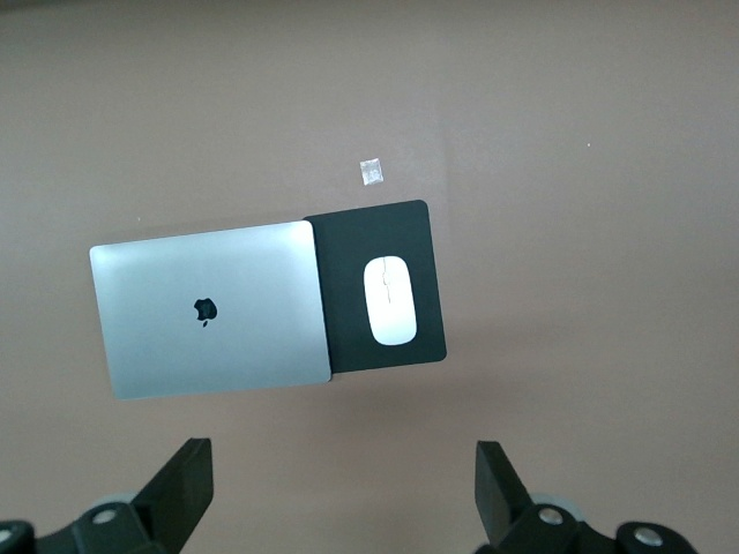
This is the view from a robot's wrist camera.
> Estimate the distance from the camera to the spot at (344, 120). Use metres. Answer in JSON.
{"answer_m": 0.554}
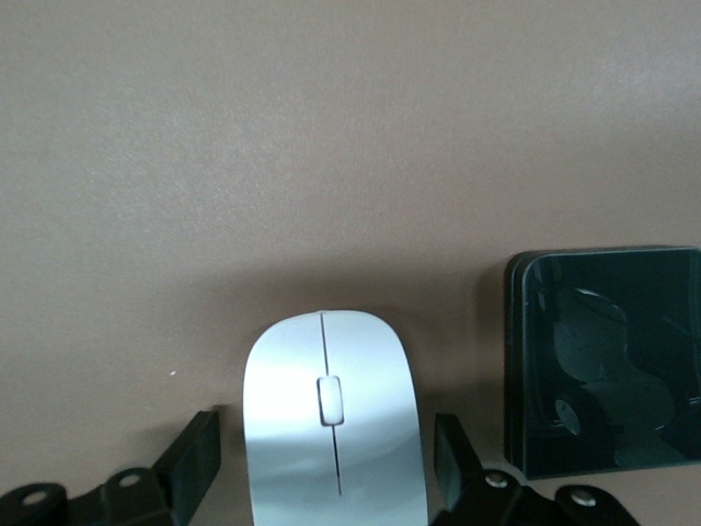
> Estimate the distance from the camera to the spot at (515, 137). Use metres. Answer in JSON.
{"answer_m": 0.158}
